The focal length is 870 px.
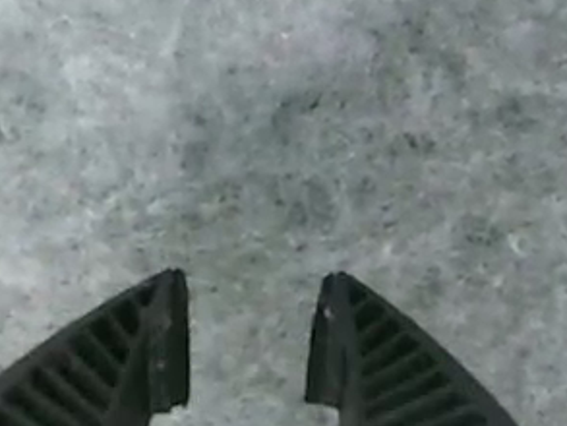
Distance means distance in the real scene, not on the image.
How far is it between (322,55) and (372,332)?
4.5cm

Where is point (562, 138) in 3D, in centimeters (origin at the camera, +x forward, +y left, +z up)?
(14.0, -4.4, 1.2)

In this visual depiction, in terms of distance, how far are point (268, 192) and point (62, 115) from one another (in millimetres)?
34

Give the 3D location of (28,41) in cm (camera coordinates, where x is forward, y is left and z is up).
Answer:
(13.1, 3.9, 2.6)

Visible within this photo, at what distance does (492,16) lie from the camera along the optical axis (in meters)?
0.136

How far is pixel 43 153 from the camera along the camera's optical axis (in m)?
0.134

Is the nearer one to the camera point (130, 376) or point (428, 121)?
point (130, 376)

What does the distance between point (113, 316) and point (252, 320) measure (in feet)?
0.107

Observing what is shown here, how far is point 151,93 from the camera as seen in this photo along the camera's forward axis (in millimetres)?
134

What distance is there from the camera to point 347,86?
0.136 m

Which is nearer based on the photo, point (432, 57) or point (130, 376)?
point (130, 376)

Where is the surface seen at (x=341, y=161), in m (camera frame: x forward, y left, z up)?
(0.138, -0.009, 0.008)

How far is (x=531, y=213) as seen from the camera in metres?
0.142

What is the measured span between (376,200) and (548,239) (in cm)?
2.9

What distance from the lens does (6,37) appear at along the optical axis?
0.131 metres

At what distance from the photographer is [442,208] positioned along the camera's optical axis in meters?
0.141

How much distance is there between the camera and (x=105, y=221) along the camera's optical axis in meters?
0.136

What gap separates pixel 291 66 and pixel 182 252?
34 mm

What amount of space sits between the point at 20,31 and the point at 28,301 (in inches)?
1.66

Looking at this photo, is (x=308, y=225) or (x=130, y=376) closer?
(x=130, y=376)

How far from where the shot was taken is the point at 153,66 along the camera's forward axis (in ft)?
0.436
